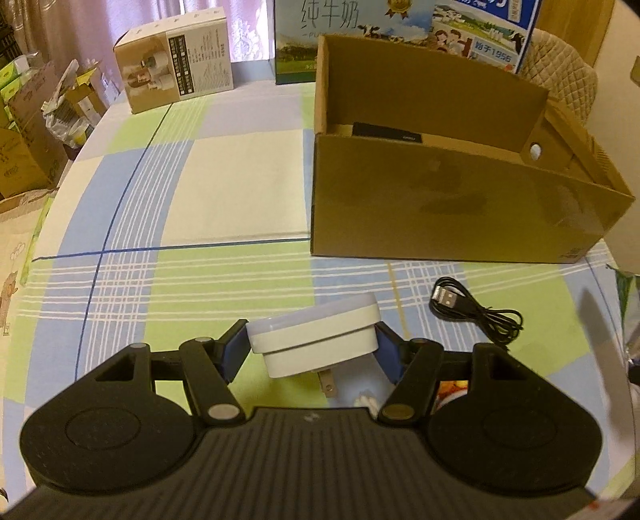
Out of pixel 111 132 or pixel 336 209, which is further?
pixel 111 132

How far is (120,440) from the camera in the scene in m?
0.043

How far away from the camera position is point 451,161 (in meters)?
0.162

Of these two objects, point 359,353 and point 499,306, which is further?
point 499,306

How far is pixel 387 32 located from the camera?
15.19 inches

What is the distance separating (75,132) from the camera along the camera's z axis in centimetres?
67.2

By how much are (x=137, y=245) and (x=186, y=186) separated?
0.286 ft

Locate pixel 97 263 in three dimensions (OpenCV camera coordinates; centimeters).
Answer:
(-22.0, 1.0, 24.9)

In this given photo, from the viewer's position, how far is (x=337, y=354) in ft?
0.406

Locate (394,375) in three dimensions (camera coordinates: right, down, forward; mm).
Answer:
(32, 47, 107)

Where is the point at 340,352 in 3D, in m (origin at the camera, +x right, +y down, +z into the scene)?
(0.012, 0.042, 0.124)

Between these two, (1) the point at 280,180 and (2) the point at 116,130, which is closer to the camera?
(1) the point at 280,180

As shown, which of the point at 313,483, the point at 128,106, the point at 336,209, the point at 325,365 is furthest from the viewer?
the point at 128,106

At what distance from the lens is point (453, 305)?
0.217 m

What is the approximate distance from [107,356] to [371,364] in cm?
22.0

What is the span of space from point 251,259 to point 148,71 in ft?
1.182

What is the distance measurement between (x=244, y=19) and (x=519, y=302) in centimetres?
142.7

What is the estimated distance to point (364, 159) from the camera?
0.551 ft

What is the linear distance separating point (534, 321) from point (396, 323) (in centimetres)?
15.1

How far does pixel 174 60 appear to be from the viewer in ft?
1.145

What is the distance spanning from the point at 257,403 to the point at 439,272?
0.194 metres

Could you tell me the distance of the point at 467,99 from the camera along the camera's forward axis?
1.039 feet

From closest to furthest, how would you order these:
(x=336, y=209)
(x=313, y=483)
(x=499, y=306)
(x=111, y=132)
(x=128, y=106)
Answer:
(x=313, y=483)
(x=336, y=209)
(x=499, y=306)
(x=111, y=132)
(x=128, y=106)
